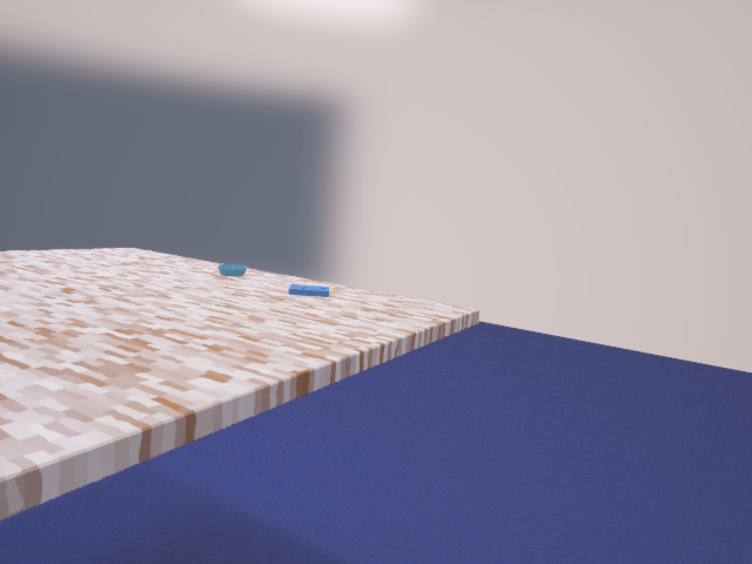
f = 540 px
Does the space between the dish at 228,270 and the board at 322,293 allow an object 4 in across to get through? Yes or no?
yes
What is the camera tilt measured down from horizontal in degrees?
8
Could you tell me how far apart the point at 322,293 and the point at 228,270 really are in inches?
11
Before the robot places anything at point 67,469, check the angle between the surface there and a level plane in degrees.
90
